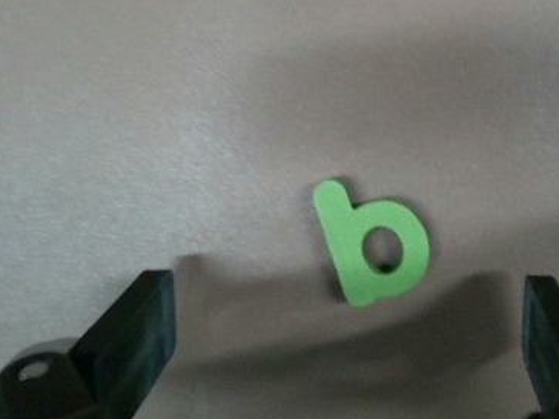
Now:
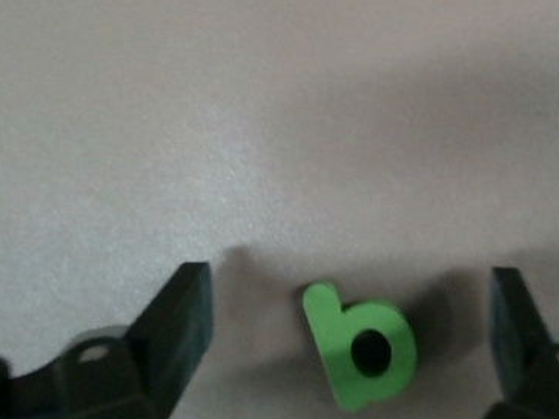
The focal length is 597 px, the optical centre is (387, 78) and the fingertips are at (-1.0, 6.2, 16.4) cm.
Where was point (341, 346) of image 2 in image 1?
[352, 242]
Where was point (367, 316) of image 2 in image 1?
[380, 214]
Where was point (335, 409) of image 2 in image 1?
[344, 307]
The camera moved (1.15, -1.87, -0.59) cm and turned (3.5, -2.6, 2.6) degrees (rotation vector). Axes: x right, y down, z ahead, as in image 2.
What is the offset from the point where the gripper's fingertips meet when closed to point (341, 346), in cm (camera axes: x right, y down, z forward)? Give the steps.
Same point in image 1: (352, 242)
Lens distortion: small
Corrected for the turn = (352, 242) rotated by (-3.5, 2.6, -2.6) degrees = (387, 283)
Shift in y = 283 − 346 = -63 px
Pixels from centre = 283 − 78 = 205 px
Depth = (focal length × move down − pixels from centre × move ahead) / shift = (597 × (-1.87) − 205 × (-0.59)) / (-63) = (-1116.39 − (-120.95)) / (-63) = -995.44 / (-63) = 15.8 cm
Right of the camera = (x − centre x) × depth / focal length = (341 − 387) × 15.8 / 597 = -1.2 cm
Down from the camera = (y − centre y) × depth / focal length = (346 − 78) × 15.8 / 597 = 7.1 cm
From the fingertips = (right, down, depth) − fingertips = (-1.2, 7.1, 15.8) − (-1.0, 6.2, 16.4) = (-0.2, 0.9, -0.6) cm
Is that point where the fingertips would close? yes
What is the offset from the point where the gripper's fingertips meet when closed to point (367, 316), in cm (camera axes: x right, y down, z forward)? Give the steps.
Same point in image 1: (380, 214)
Lens distortion: small
Corrected for the turn = (380, 214) rotated by (-3.5, 2.6, -2.6) degrees = (414, 253)
Shift in y = 253 − 316 = -63 px
Pixels from centre = 253 − 78 = 175 px
Depth = (focal length × move down − pixels from centre × move ahead) / shift = (597 × (-1.87) − 175 × (-0.59)) / (-63) = (-1116.39 − (-103.25)) / (-63) = -1013.14 / (-63) = 16.1 cm
Right of the camera = (x − centre x) × depth / focal length = (367 − 387) × 16.1 / 597 = -0.5 cm
Down from the camera = (y − centre y) × depth / focal length = (316 − 78) × 16.1 / 597 = 6.4 cm
From the fingertips = (right, down, depth) − fingertips = (-0.5, 6.4, 16.1) − (-1.0, 6.2, 16.4) = (0.5, 0.2, -0.3) cm
Is that point where the fingertips would close? yes
